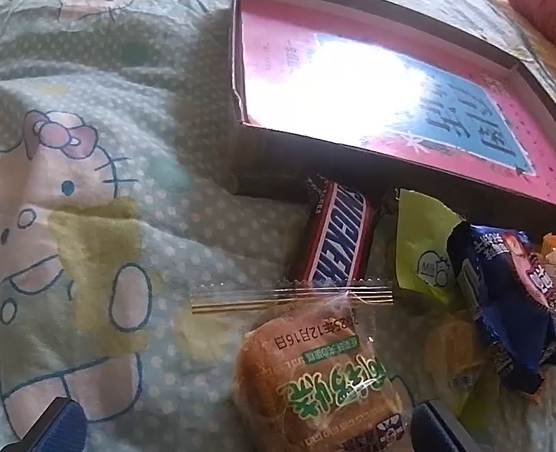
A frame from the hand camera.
| camera proximity point (206, 355) vs point (349, 34) | point (206, 355) |
| viewer distance to point (265, 271) | 14.6 cm |
| point (217, 395) to point (236, 145) dist | 9.6 cm |
| depth order point (337, 196) vs point (217, 395) - farther | point (337, 196) |
| distance from camera to point (236, 145) | 15.8 cm |
| point (18, 215) camera depth | 12.2 cm |
